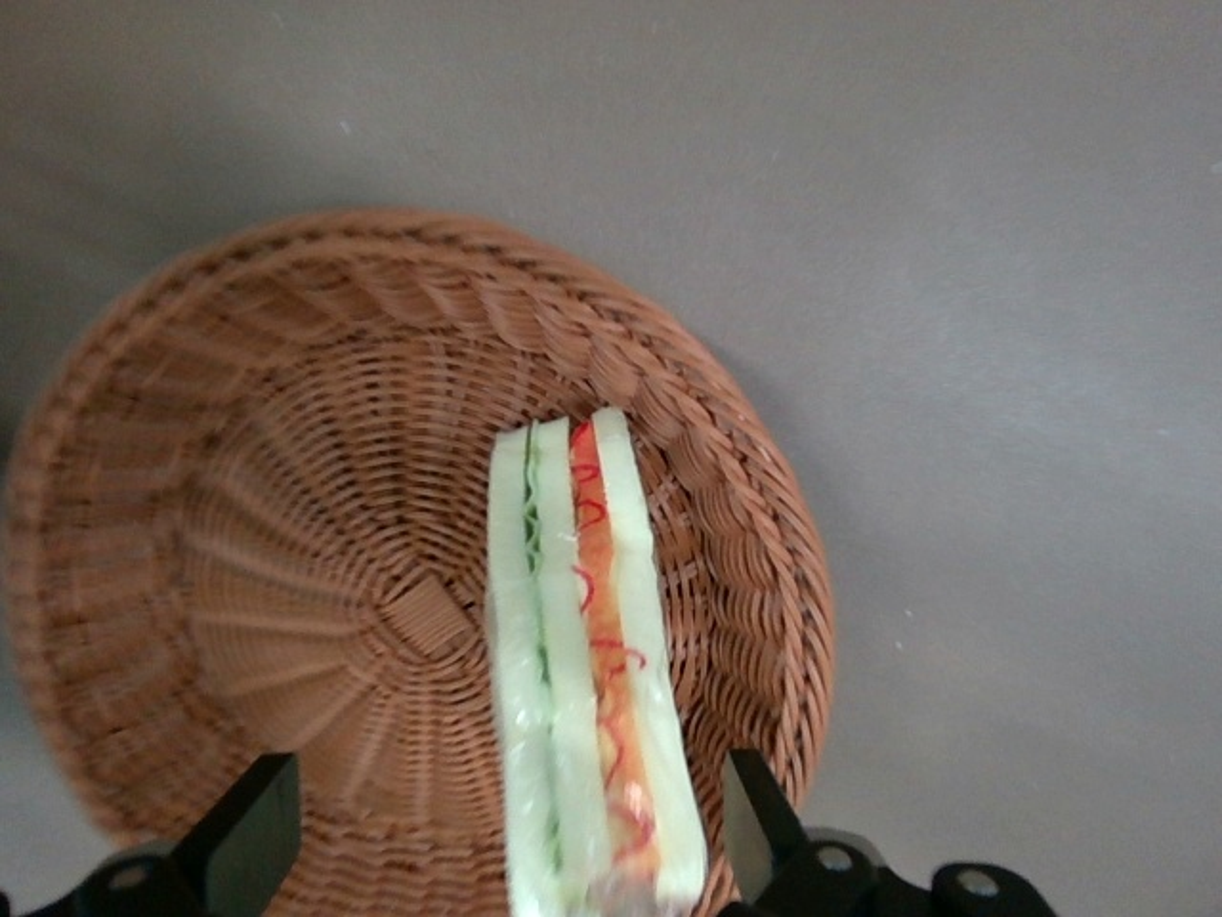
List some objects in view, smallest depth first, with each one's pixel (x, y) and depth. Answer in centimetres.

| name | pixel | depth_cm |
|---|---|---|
| wrapped sandwich | [602, 816] | 17.9 |
| brown wicker basket | [247, 511] | 28.0 |

